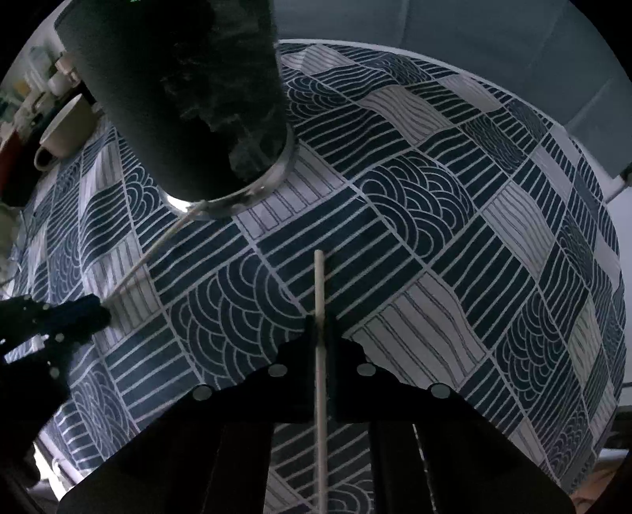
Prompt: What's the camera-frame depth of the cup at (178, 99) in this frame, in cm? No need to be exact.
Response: 7 cm

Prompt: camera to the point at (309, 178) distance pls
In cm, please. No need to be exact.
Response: 16 cm

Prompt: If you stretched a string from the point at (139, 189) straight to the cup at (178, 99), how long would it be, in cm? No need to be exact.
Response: 14 cm

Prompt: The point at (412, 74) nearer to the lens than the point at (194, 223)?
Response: no

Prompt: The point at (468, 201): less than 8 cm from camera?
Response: no

